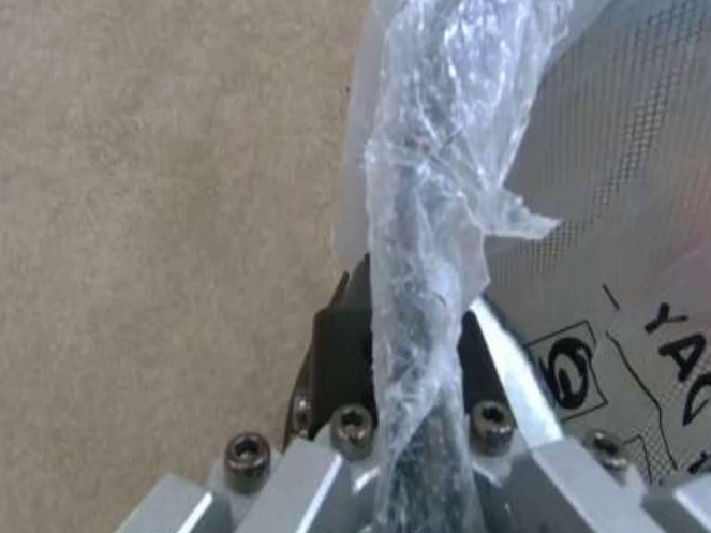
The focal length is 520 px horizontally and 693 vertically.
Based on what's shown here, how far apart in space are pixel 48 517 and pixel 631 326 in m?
0.328

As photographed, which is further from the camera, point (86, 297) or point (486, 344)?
point (86, 297)

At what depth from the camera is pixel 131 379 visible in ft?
1.108

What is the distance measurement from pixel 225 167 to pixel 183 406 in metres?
0.147

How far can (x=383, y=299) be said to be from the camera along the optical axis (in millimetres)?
101

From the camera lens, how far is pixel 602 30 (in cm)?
19.1

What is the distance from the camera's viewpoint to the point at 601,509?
0.075 metres

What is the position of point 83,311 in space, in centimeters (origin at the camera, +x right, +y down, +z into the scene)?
(-18.3, 2.3, 34.5)

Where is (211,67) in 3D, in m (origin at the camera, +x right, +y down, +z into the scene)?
(-0.121, -0.125, 0.443)

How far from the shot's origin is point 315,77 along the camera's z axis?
0.465 m

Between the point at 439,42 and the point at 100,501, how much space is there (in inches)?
11.88

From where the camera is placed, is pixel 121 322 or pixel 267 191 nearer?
pixel 121 322

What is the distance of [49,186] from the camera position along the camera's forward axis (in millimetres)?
372

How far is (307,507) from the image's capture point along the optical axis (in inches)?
3.02

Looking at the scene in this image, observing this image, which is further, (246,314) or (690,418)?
(246,314)

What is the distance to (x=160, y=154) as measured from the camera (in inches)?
15.81

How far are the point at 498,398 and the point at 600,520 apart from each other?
3.4 centimetres

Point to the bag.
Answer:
(429, 189)
